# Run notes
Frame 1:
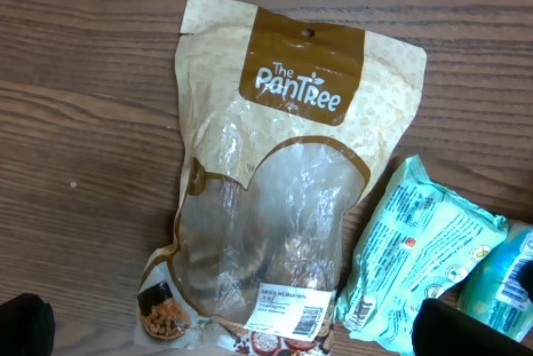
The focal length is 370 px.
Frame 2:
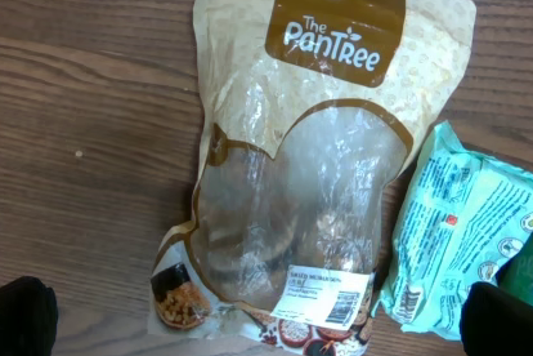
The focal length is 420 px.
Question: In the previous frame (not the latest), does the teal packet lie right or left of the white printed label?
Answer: Right

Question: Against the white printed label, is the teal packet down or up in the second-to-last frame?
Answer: Up

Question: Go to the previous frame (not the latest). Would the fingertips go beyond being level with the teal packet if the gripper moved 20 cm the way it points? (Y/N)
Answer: Y

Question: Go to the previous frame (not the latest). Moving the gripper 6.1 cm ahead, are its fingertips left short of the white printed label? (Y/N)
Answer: Y

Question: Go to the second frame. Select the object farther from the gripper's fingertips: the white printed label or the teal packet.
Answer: The teal packet

